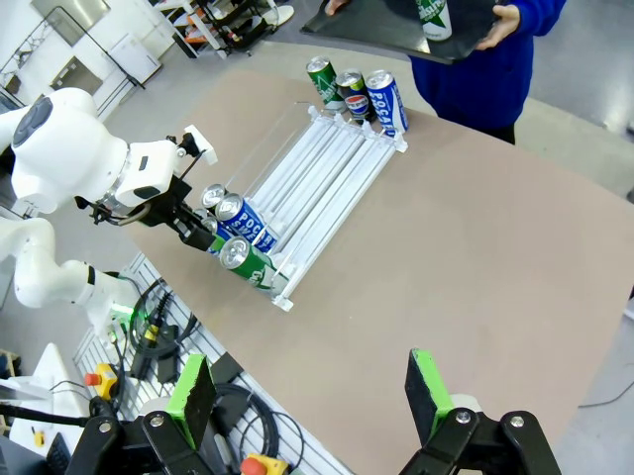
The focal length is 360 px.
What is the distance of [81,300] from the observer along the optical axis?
0.80 metres

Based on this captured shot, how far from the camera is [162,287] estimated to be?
947mm

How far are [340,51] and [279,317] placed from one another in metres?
2.27

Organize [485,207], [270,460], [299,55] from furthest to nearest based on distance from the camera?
1. [299,55]
2. [270,460]
3. [485,207]

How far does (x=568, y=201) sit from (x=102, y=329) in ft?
3.70

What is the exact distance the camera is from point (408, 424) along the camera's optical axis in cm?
45.7

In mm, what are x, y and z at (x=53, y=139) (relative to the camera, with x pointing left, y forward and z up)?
(281, 299, 114)

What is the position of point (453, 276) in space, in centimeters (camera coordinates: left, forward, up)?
(-20.6, 52.2, -4.6)

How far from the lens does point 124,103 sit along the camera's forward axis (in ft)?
11.61

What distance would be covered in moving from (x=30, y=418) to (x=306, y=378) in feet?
2.35

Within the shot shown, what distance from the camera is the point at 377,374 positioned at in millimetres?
505

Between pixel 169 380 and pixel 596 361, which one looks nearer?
pixel 596 361

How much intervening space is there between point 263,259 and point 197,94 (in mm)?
2810

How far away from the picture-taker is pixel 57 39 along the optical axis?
273.3cm

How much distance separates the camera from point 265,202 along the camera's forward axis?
0.72 m

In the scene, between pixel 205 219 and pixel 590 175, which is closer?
pixel 205 219

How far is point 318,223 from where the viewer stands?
648mm

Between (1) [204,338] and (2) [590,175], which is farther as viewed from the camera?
(2) [590,175]

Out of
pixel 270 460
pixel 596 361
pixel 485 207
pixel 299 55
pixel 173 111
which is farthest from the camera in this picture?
pixel 173 111

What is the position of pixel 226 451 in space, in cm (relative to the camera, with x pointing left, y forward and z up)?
(19.1, 65.2, -42.9)

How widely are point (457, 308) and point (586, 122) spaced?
1.65 m

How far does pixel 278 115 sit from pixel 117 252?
6.913 ft

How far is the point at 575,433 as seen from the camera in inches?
37.67
